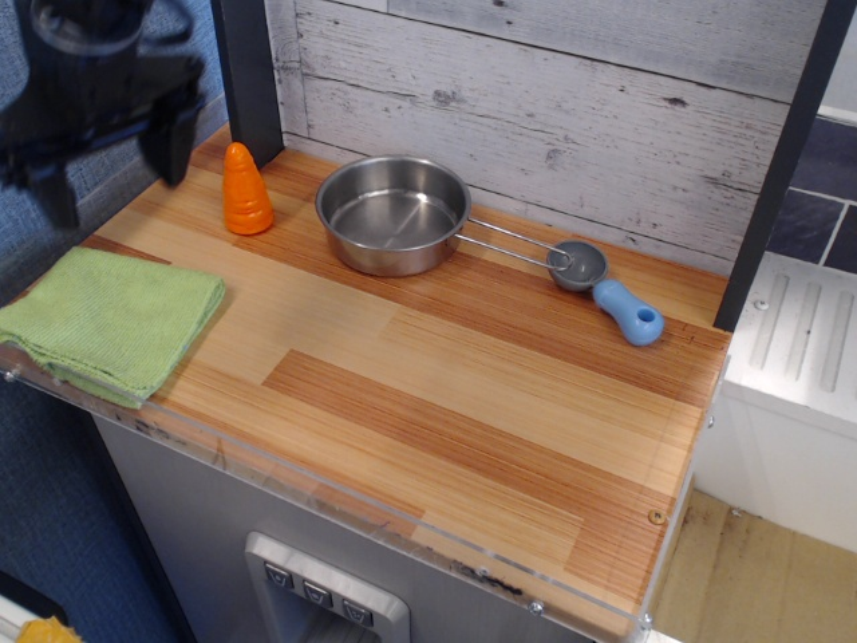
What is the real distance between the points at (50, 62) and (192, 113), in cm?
6.6
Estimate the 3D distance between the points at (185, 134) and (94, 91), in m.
0.060
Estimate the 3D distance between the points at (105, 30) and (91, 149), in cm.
7.6
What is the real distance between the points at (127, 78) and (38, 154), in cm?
5.1
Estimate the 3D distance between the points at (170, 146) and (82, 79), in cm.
6.9
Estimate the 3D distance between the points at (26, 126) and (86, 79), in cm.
3.6
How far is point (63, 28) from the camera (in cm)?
30.9
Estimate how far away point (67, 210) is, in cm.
37.4
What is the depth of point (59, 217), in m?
0.374
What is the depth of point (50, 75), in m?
0.342
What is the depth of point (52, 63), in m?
0.332
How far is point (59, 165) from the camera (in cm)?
35.3
